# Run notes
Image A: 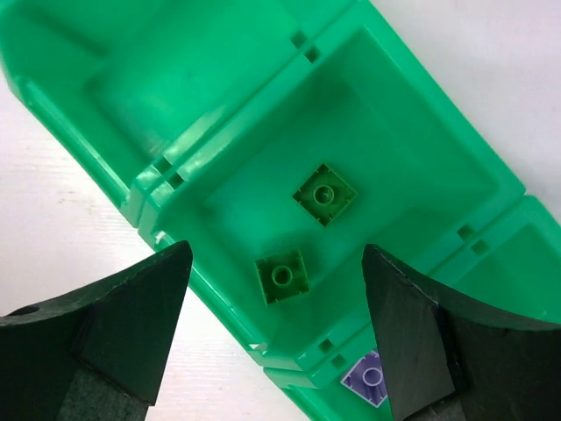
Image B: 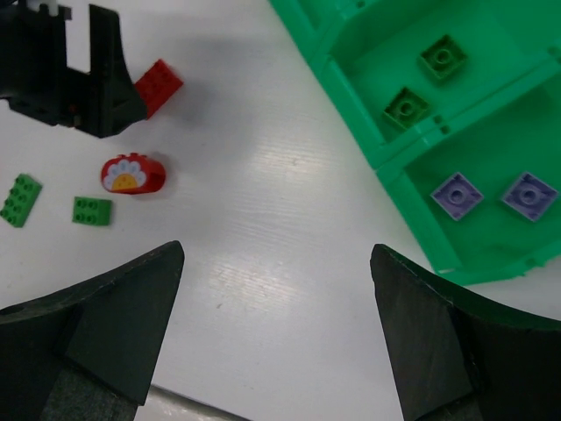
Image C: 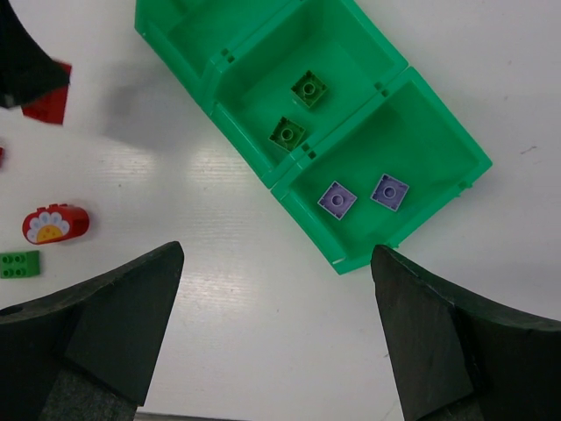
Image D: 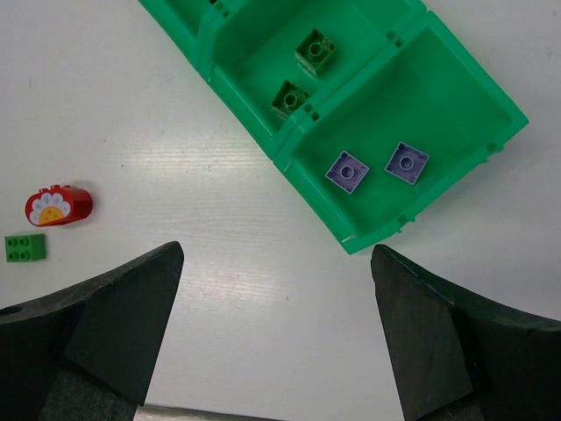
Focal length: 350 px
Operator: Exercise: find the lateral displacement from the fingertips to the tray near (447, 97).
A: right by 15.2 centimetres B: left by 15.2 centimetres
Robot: A
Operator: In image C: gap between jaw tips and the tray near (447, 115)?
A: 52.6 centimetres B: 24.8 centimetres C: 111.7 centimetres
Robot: B
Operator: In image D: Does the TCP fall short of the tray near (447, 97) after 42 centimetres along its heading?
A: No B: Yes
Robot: A
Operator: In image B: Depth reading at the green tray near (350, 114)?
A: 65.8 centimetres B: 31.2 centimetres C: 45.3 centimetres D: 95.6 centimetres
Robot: B
